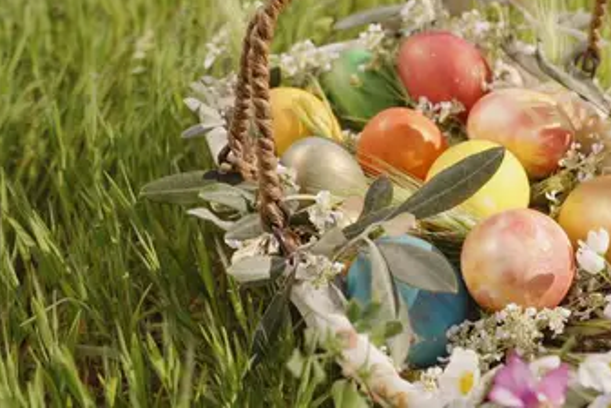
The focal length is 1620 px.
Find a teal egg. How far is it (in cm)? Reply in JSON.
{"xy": [419, 307], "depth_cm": 66.4}
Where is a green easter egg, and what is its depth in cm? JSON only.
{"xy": [361, 87], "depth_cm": 82.2}
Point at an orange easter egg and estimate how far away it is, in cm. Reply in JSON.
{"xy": [399, 142], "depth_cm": 75.7}
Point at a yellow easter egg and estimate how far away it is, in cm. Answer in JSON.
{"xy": [495, 187], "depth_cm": 72.2}
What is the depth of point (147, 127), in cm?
84.4
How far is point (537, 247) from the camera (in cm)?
66.6
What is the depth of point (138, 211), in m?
0.78
